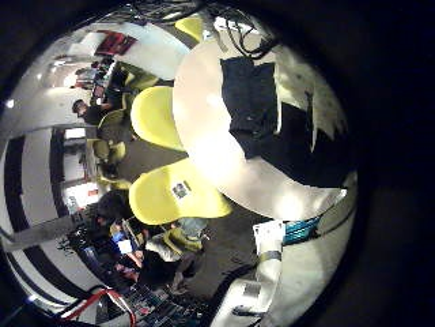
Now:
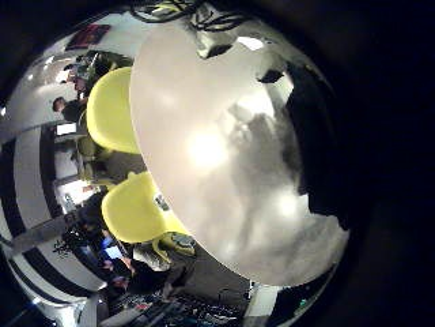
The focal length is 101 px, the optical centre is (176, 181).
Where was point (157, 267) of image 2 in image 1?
[168, 258]
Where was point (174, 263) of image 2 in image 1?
[184, 254]
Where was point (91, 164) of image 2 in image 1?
[102, 166]
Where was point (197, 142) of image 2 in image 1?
[213, 135]
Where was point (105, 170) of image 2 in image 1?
[114, 174]
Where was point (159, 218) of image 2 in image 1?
[176, 205]
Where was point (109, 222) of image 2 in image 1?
[134, 206]
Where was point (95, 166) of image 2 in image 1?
[106, 169]
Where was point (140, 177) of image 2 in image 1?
[162, 169]
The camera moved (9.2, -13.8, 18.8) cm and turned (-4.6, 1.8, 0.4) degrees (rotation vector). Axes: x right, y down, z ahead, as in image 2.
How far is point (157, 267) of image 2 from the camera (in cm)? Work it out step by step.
Match in image 1: (168, 258)
Lens distortion: too large to triangulate
Depth by eye ≈ 84.5 cm
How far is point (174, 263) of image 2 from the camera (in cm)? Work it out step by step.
Match in image 1: (184, 254)
Lens distortion: too large to triangulate
Depth by eye ≈ 95.8 cm
